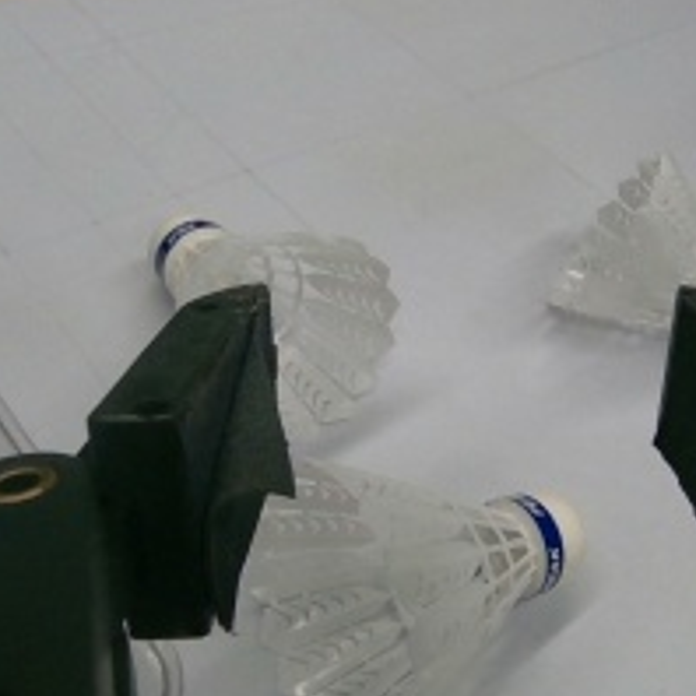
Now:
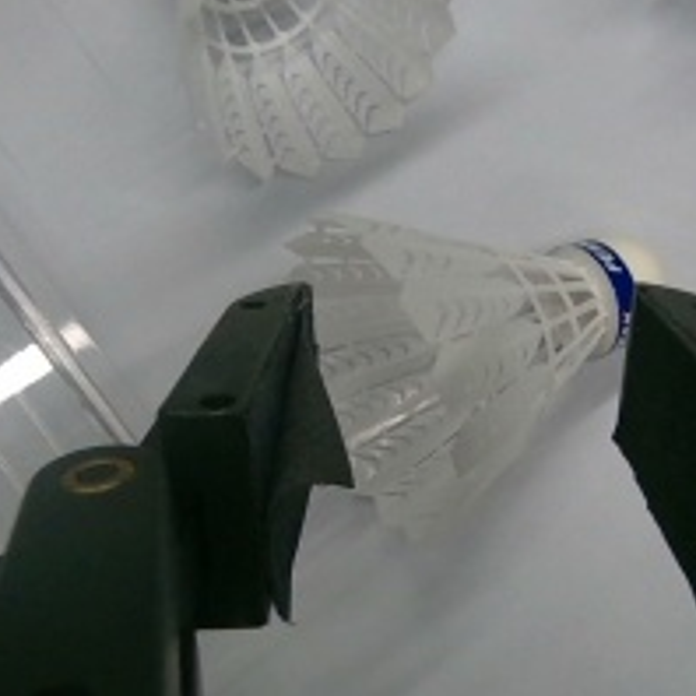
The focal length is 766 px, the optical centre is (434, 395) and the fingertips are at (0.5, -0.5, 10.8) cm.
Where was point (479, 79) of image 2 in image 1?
[415, 383]
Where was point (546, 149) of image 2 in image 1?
[472, 434]
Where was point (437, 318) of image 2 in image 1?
[389, 528]
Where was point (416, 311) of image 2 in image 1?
[372, 521]
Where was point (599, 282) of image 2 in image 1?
[526, 525]
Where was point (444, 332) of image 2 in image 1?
[395, 541]
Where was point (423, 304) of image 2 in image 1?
[377, 516]
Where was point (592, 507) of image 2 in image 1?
out of view
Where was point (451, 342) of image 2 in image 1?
[401, 553]
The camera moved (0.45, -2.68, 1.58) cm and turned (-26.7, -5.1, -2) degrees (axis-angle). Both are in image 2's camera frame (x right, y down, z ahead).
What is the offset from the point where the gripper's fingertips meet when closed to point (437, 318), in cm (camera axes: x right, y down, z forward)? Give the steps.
Match in image 1: (389, 528)
Lens distortion: small
Without the rotation = (389, 528) rotated by (26.7, 5.1, 2) degrees = (460, 162)
Shift in y = 162 - 318 = -156 px
Pixels from centre = 162 - 395 = -233 px
Depth = (focal length × move down - pixels from centre × move ahead) / shift = (766 × (-2.68) - (-233) × 1.58) / (-156) = (-2052.88 - (-368.14)) / (-156) = -1684.74 / (-156) = 10.8 cm
Right of the camera = (x - centre x) × depth / focal length = (437 - 434) × 10.8 / 766 = 0.0 cm
Down from the camera = (y - centre y) × depth / focal length = (318 - 395) × 10.8 / 766 = -1.1 cm
Offset = (right, down, depth) - fingertips = (0.0, -1.1, 10.8) - (0.5, -0.5, 10.8) = (-0.5, -0.6, 0.0) cm
Between the fingers? yes
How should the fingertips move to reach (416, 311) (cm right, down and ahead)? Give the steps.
Match in image 1: (372, 521)
Lens distortion: small
Without the rotation = (372, 521) rotated by (26.7, 5.1, 2) degrees = (443, 154)
Shift in y = 154 - 311 = -157 px
Pixels from centre = 154 - 395 = -241 px
Depth = (focal length × move down - pixels from centre × move ahead) / shift = (766 × (-2.68) - (-241) × 1.58) / (-157) = (-2052.88 - (-380.78)) / (-157) = -1672.1 / (-157) = 10.7 cm
Right of the camera = (x - centre x) × depth / focal length = (416 - 434) × 10.7 / 766 = -0.3 cm
Down from the camera = (y - centre y) × depth / focal length = (311 - 395) × 10.7 / 766 = -1.2 cm
Offset = (right, down, depth) - fingertips = (-0.3, -1.2, 10.7) - (0.5, -0.5, 10.8) = (-0.8, -0.7, -0.1) cm
Between the fingers? yes
